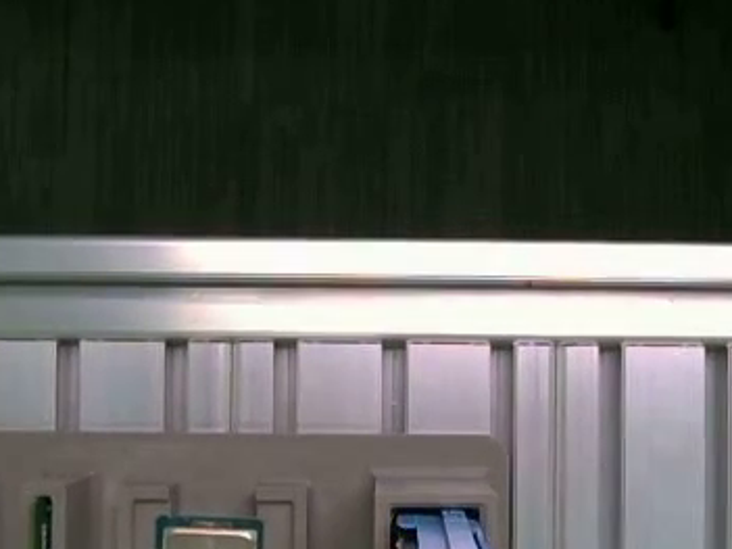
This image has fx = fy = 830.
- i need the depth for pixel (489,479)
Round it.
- 29cm.
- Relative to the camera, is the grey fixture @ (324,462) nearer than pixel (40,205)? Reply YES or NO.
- YES.
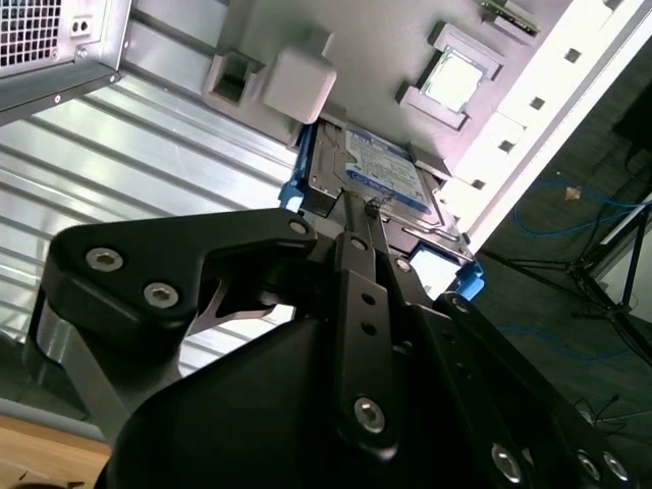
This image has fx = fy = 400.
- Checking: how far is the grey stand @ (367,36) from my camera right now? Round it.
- 30cm.
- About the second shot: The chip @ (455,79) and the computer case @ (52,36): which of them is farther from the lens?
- The chip.
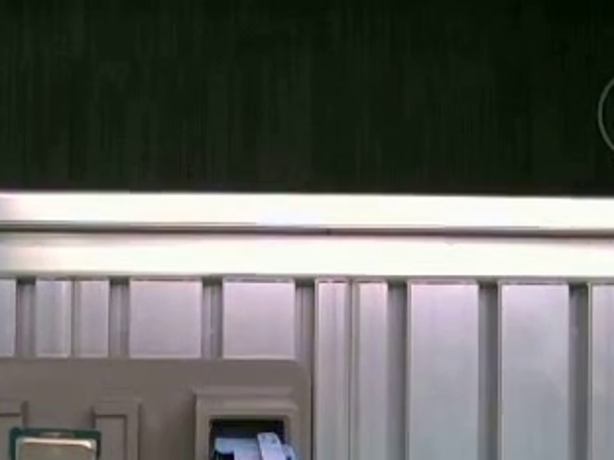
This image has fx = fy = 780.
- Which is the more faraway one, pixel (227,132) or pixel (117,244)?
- Pixel (227,132).
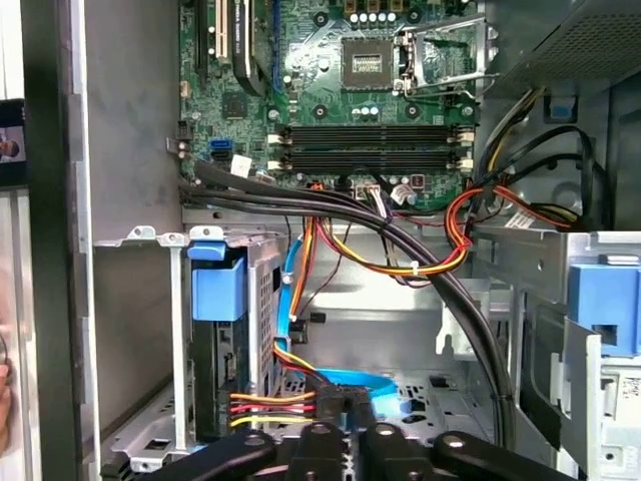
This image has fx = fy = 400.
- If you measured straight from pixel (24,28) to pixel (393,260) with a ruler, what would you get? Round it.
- 24cm.
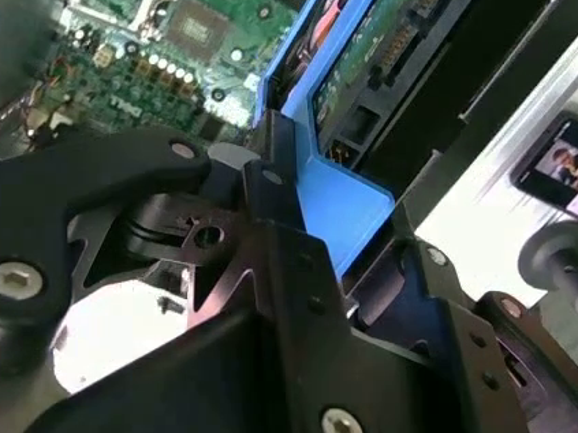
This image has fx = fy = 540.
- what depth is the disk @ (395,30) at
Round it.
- 12cm.
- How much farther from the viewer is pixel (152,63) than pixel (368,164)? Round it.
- 28cm.
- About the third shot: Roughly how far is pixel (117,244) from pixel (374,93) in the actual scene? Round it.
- 91cm.
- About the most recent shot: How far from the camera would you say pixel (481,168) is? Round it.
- 49cm.
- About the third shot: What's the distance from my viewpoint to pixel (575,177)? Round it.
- 123cm.
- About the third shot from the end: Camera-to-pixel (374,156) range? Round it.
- 119cm.
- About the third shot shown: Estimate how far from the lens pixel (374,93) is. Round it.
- 120cm.
